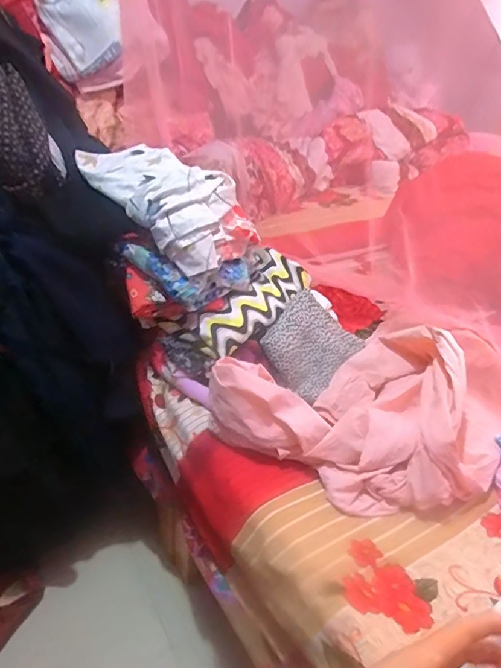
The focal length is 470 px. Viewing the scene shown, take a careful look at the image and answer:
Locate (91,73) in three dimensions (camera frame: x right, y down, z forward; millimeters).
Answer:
(-449, -728, 1433)

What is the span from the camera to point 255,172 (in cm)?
141.9

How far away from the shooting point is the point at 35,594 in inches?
35.72

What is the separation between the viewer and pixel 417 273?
1.026m

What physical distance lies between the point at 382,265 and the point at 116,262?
701 mm

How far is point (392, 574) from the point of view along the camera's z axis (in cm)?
56.5

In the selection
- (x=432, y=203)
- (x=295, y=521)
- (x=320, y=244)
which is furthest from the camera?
(x=320, y=244)

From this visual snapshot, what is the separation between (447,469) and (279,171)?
1.137m

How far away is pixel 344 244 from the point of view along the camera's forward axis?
4.640 ft

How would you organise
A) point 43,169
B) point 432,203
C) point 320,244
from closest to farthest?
point 43,169, point 432,203, point 320,244

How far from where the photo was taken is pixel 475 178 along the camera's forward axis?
1.167 meters

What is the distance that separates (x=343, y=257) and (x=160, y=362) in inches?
25.96

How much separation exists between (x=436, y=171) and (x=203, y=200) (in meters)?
0.736

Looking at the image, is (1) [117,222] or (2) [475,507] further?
(1) [117,222]

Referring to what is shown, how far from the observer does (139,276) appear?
80.9cm

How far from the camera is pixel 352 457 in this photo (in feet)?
2.191

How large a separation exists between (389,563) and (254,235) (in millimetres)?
565

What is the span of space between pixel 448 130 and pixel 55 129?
1718mm

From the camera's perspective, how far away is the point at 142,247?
2.620 ft

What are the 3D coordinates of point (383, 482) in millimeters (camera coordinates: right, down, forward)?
(191, 213, 653)

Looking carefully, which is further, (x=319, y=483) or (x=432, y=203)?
(x=432, y=203)

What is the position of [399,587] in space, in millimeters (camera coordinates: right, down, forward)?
(184, 313, 551)

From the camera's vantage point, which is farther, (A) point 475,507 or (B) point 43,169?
(B) point 43,169
